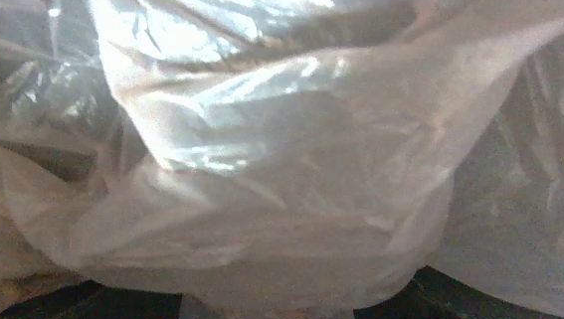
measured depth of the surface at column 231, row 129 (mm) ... 80
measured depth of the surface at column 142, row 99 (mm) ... 81
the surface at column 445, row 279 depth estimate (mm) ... 93
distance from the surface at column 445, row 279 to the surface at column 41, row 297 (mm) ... 83
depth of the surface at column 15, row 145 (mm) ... 99
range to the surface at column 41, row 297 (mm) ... 80
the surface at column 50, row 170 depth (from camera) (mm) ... 99
